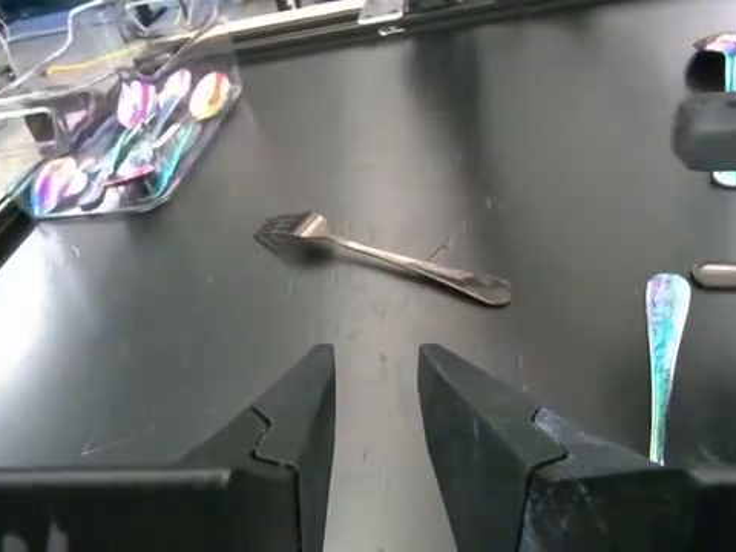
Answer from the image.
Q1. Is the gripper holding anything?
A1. No, there is nothing between its jaws.

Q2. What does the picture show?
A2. A gripper's two dark jaws point toward a fork on a dark tabletop, with shiny iridescent spoons in a clear container at the upper left and more utensils at the right.

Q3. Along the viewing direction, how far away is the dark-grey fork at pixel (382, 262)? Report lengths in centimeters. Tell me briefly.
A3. About 29.6 cm.

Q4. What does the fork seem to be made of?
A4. It seems to be made of metal.

